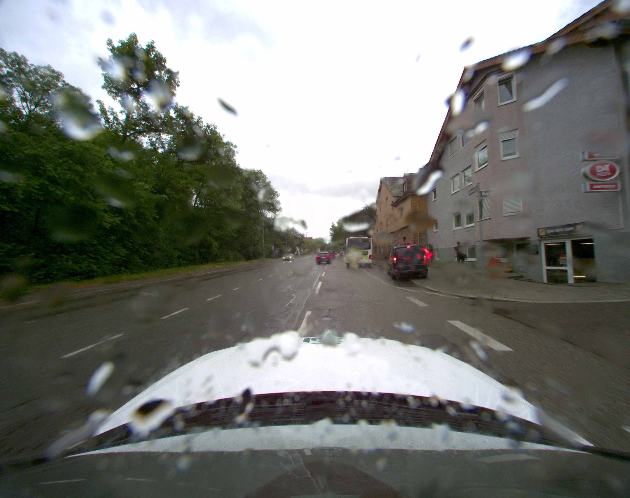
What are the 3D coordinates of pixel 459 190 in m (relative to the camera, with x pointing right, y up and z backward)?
(10.16, 4.13, -17.14)

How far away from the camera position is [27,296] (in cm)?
955

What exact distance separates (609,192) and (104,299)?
18100mm

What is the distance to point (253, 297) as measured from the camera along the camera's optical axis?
307 inches

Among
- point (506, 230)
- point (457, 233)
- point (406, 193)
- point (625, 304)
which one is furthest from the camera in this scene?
point (406, 193)

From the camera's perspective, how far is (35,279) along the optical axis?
1146cm

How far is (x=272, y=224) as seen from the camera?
55673 mm

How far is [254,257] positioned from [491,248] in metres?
38.7

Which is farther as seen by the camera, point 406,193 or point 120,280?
point 406,193

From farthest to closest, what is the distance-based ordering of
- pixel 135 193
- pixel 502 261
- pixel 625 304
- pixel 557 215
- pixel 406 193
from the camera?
pixel 406 193
pixel 135 193
pixel 502 261
pixel 557 215
pixel 625 304

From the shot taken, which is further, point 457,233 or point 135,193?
point 457,233

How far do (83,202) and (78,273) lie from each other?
440 cm

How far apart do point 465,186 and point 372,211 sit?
30.6 metres

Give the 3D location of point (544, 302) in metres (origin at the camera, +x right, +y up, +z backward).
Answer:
(6.21, -1.48, -6.49)

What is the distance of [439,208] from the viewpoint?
66.2 ft

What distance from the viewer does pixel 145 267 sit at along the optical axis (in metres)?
18.9

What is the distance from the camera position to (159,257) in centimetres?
2044

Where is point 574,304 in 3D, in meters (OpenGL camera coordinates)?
(6.49, -1.44, -6.01)

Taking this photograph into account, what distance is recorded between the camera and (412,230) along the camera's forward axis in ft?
76.1

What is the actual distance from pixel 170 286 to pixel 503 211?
670 inches

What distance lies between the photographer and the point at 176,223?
80.7 ft

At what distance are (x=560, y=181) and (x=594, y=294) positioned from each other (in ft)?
17.5

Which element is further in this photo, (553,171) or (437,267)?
(437,267)
